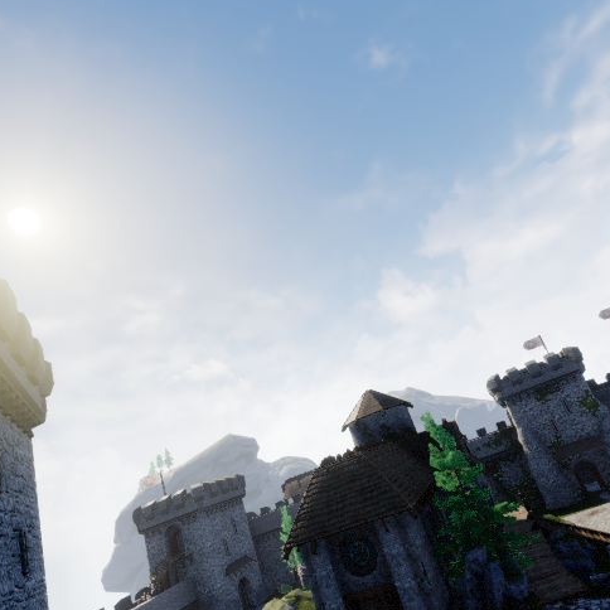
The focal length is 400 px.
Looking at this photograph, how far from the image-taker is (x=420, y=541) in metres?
18.9

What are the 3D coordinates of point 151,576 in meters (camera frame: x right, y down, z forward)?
(-19.88, 36.21, 52.92)

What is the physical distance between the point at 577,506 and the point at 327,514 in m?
39.9

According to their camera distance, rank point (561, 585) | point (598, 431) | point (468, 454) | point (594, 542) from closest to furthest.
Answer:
point (561, 585)
point (594, 542)
point (468, 454)
point (598, 431)

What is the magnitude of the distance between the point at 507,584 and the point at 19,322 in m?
23.3

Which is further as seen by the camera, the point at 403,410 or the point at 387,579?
the point at 403,410

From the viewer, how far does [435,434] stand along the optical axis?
21.8m

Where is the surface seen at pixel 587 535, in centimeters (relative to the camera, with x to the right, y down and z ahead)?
(2091, 1701, 2685)

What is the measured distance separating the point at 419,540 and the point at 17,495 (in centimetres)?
1730

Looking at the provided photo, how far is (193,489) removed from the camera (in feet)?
173

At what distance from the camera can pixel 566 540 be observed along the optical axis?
879 inches

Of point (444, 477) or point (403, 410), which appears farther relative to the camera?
point (403, 410)

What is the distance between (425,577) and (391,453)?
8.87 m

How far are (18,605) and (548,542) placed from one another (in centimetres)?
2804

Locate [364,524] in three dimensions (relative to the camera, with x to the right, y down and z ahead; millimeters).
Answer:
(3113, 11149, 19367)

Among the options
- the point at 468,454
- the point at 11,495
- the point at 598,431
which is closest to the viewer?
the point at 11,495

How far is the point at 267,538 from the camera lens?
62.1 metres

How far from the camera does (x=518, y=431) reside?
4923 cm

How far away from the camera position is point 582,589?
16.5 metres

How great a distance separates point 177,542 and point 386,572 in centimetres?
4580

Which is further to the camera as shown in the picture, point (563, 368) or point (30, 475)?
point (563, 368)

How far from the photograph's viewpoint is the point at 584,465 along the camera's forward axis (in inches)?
1808

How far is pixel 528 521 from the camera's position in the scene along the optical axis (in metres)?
29.3
